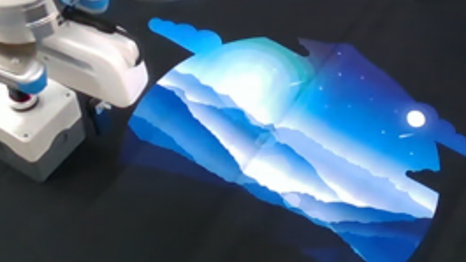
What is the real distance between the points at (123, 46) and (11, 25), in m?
0.087
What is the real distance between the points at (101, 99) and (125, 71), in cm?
4.7
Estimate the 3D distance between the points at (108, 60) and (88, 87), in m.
0.052
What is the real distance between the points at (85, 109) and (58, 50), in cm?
10.4
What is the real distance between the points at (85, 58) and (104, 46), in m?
0.019
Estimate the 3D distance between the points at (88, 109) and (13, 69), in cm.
8.9
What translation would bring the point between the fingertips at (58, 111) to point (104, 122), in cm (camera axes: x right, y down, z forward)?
4.9, 1.0, -1.1
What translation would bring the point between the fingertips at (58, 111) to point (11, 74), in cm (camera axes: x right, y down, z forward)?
-3.4, -3.7, -3.4
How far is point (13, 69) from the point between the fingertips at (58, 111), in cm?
6.3
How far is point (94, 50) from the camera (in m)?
0.652
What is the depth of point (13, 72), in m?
0.766
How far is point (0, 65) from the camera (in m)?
0.756
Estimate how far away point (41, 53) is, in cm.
68.5
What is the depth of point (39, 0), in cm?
61.0
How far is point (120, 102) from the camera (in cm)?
68.9
